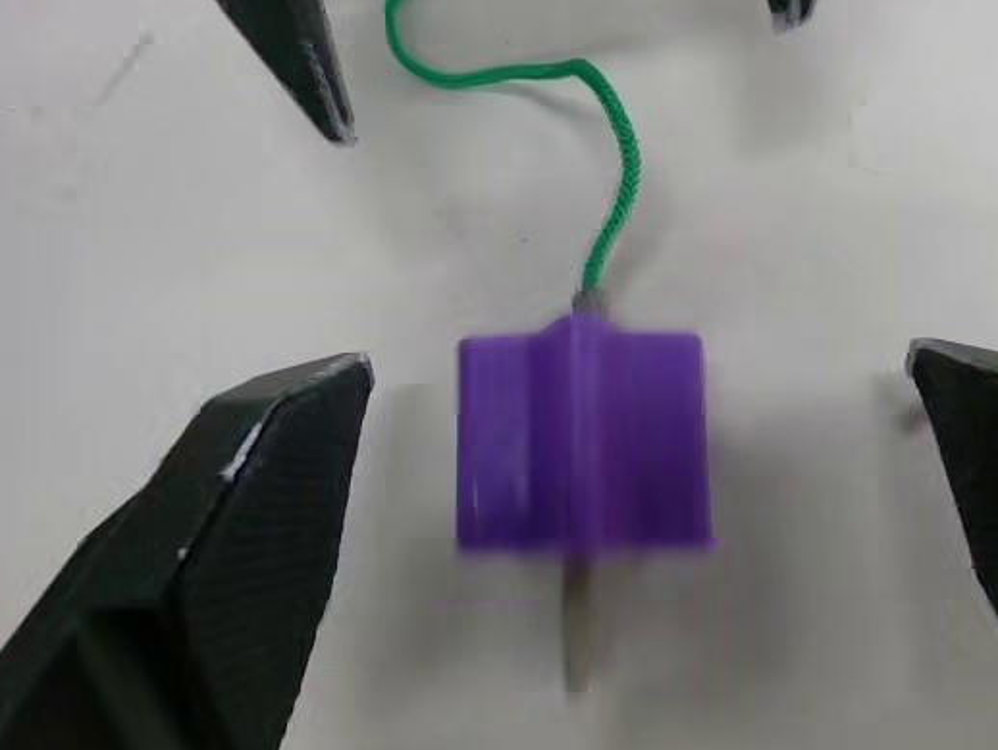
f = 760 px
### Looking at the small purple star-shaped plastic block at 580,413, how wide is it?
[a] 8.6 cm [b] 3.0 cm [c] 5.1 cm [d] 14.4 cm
b

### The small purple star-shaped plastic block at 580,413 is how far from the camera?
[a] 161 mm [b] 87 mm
b

